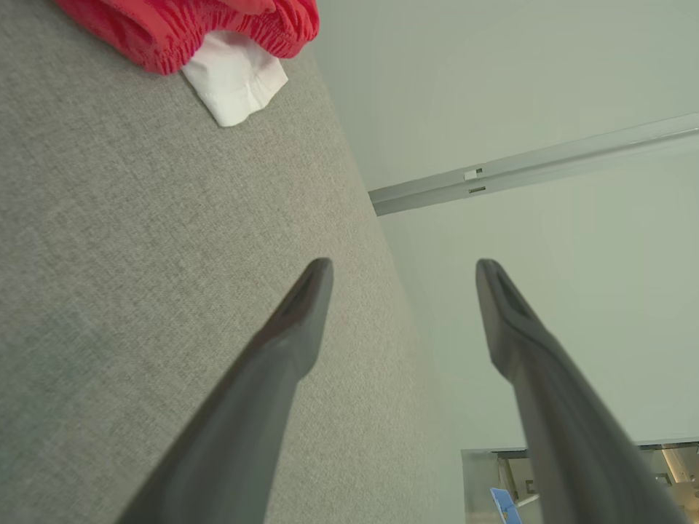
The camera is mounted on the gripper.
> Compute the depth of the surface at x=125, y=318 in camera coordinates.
Close to 137 mm.
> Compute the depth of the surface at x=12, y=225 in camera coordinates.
Close to 112 mm.
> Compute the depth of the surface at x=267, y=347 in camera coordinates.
Close to 81 mm.
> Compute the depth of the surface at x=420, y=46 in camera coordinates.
Close to 539 mm.
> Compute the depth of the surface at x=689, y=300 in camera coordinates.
Close to 702 mm.
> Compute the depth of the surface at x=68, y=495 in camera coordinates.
Close to 115 mm.
